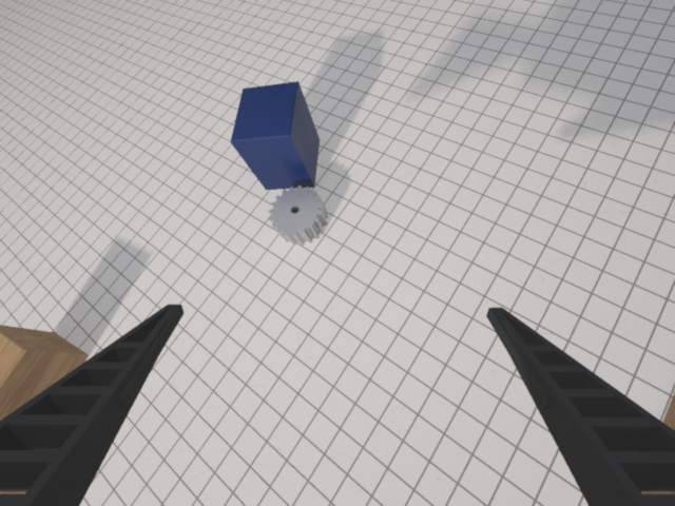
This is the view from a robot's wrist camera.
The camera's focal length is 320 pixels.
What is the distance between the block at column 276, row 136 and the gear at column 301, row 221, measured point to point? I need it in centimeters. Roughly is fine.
around 5 cm
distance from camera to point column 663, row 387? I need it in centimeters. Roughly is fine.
around 15 cm
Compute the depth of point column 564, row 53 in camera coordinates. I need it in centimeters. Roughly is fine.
around 23 cm
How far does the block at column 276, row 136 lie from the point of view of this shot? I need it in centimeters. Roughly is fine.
around 19 cm
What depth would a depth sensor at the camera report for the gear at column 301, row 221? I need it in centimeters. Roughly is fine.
around 21 cm
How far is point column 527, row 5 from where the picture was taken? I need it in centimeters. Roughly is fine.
around 26 cm
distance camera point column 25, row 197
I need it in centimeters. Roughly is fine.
around 30 cm
